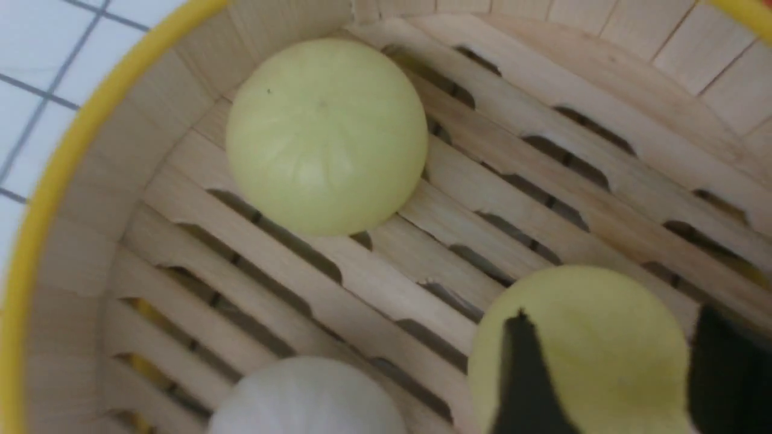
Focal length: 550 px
Report the vector from the camera to the yellow bun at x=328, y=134 as three numbers in inches, with axes x right, y down, z forward.
Answer:
-0.7, -1.0, 5.9
